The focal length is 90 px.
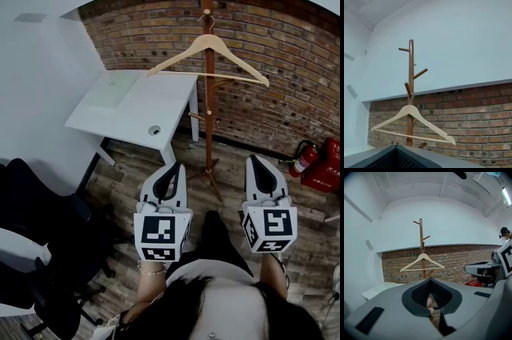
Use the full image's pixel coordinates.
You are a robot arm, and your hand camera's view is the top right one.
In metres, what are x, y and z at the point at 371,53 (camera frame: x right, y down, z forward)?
(-0.890, -0.543, 1.325)

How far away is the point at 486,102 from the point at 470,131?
259 mm

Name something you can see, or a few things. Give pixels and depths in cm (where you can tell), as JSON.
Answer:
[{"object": "hanger", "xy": [412, 124]}, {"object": "rack", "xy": [411, 68], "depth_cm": 54.3}]

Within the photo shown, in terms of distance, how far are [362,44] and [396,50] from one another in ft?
2.577

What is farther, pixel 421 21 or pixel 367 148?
pixel 421 21

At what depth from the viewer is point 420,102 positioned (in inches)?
36.17

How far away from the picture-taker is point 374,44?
54.75 inches

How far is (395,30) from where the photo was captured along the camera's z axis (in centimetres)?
122.8

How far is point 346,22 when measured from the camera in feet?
3.346

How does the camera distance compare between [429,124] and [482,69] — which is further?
[482,69]

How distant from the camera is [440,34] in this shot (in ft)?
2.945

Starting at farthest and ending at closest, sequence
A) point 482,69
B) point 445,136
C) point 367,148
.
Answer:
point 367,148
point 482,69
point 445,136

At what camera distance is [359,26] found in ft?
4.182

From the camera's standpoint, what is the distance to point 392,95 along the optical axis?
894mm

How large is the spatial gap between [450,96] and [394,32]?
1.134m

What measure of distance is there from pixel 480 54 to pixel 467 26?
12.85 inches

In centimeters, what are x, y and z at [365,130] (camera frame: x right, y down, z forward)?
(-87.3, 66.7, 101.3)

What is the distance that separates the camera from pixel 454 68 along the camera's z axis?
0.742 m
